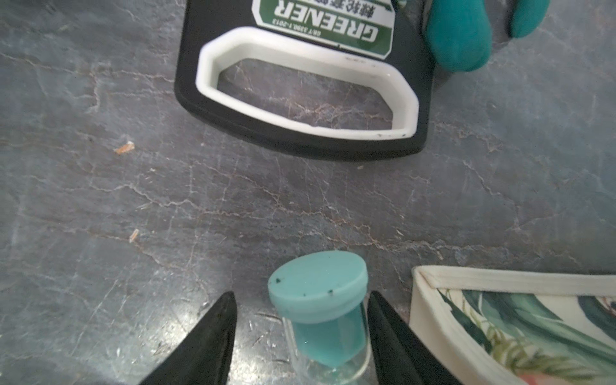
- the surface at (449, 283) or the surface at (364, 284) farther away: surface at (449, 283)
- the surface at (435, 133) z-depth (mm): 135
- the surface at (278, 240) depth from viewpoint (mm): 115
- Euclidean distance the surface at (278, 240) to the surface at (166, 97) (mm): 88
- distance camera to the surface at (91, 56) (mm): 102
